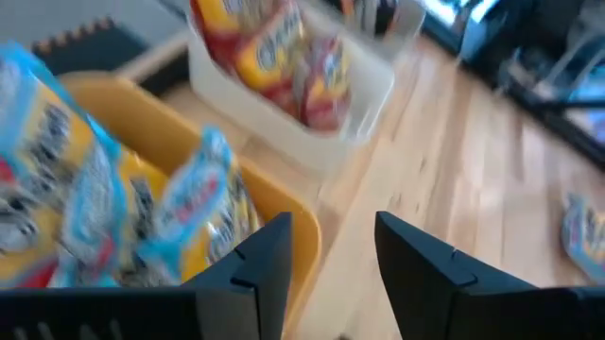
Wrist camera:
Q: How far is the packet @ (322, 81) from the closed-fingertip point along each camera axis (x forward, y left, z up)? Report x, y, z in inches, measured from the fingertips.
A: 7.4, -0.3, 4.3
